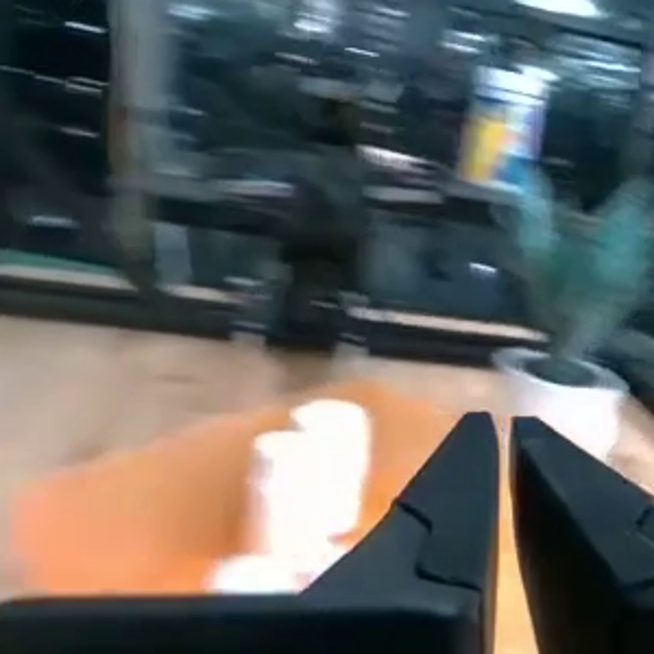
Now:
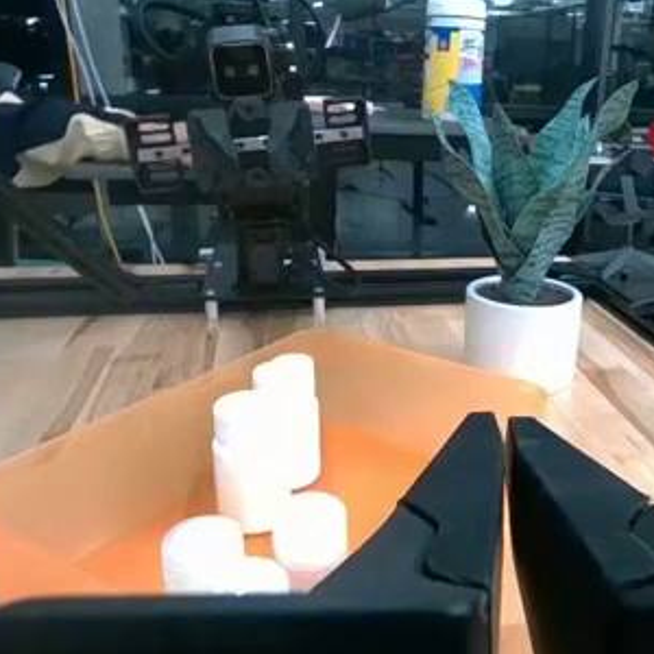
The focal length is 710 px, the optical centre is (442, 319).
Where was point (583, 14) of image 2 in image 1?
[620, 99]
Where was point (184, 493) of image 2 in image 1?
[220, 525]
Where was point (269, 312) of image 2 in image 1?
[306, 352]
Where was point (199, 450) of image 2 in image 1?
[237, 483]
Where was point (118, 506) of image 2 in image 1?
[159, 528]
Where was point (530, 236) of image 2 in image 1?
[572, 317]
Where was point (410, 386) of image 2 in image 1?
hidden
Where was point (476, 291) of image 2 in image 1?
[513, 363]
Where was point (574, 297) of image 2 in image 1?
[611, 384]
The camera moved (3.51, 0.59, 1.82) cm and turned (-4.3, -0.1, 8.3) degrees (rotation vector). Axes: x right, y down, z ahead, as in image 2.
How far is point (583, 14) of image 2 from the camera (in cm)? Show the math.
Match in image 1: (620, 99)
Lens distortion: small
With the camera's turn undone = (620, 99) rotated by (4.3, 0.1, -8.3) degrees = (588, 15)
Disparity in x = 588 - 583 = 5 px, too small to triangulate
Estimated depth ≈ 339.1 cm
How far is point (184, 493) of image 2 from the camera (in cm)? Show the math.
Match in image 1: (220, 525)
Lens distortion: small
With the camera's turn undone = (220, 525) rotated by (4.3, 0.1, -8.3) degrees = (253, 497)
Disparity in x = 253 - 184 = 69 px
Pixels from centre = 253 - 442 = -189 px
Depth = (focal length · move right - pixels from centre · move ahead) / disparity = (710 · 3.51 - (-189) · 1.82) / 69 = (2492.1 - (-343.98)) / 69 = 2836.08 / 69 = 41.1 cm
